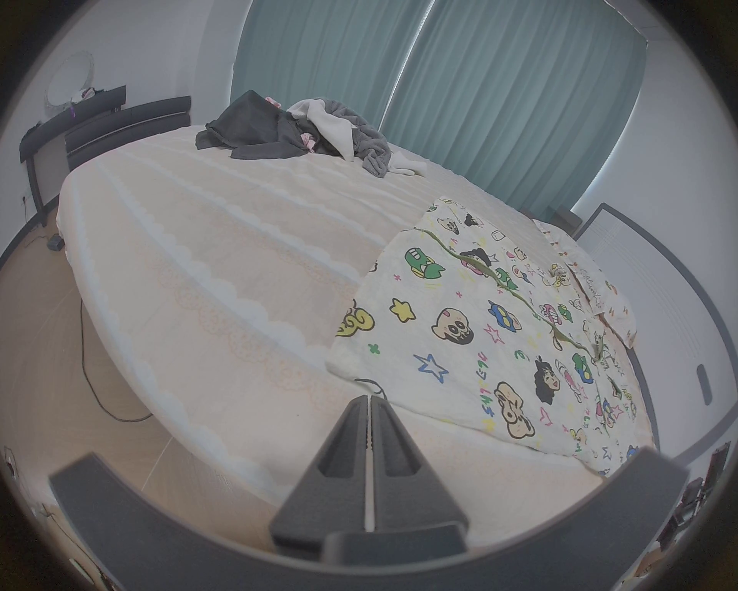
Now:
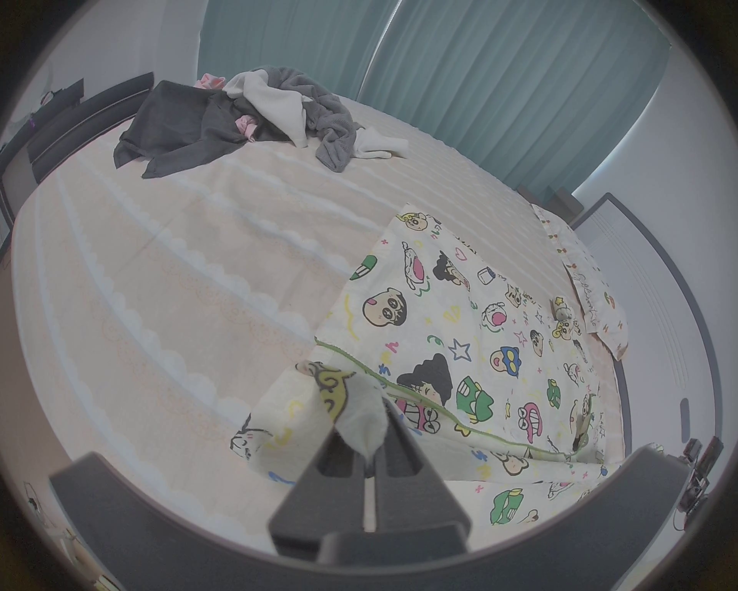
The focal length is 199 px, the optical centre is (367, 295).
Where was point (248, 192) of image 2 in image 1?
[324, 177]
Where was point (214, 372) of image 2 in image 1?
[326, 250]
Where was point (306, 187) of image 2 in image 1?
[362, 181]
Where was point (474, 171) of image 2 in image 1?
[480, 192]
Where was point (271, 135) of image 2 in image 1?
[325, 150]
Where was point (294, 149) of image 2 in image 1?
[344, 161]
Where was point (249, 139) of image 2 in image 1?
[310, 150]
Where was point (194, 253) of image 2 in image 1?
[297, 197]
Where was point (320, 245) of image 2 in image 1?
[383, 209]
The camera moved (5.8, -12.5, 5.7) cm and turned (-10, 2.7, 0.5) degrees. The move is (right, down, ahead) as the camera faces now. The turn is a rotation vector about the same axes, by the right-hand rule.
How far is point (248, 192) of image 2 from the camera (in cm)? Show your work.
Match in image 1: (324, 177)
Lens distortion: too large to triangulate
Depth ≈ 21.0 cm
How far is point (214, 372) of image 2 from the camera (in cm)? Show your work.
Match in image 1: (326, 250)
Lens distortion: too large to triangulate
Depth ≈ 11.1 cm
